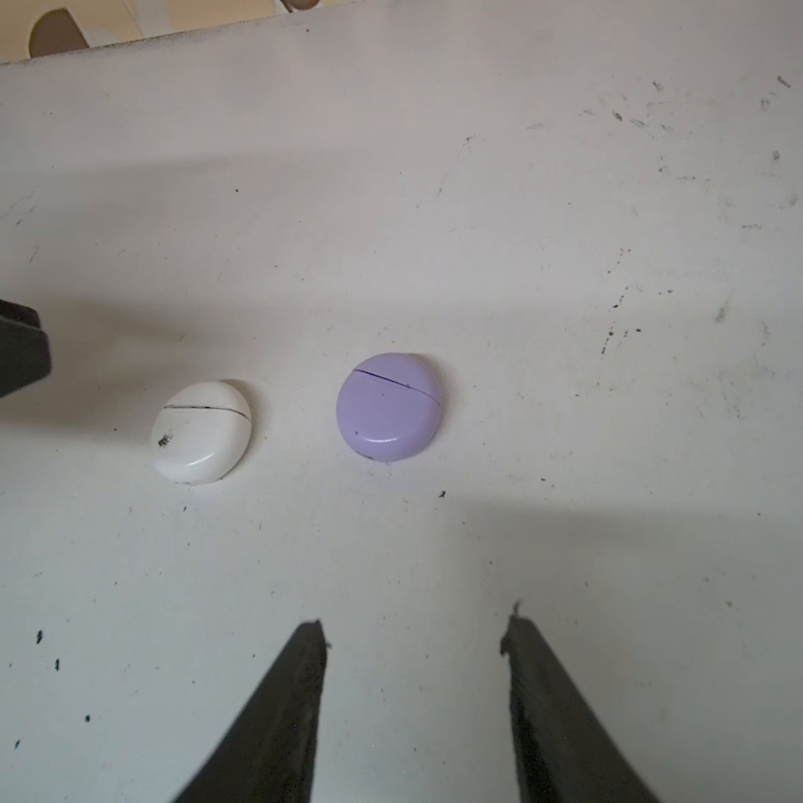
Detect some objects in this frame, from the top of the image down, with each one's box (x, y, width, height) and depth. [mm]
purple oval object: [336, 353, 106, 109], 200 mm
white oval object: [151, 381, 101, 104], 214 mm

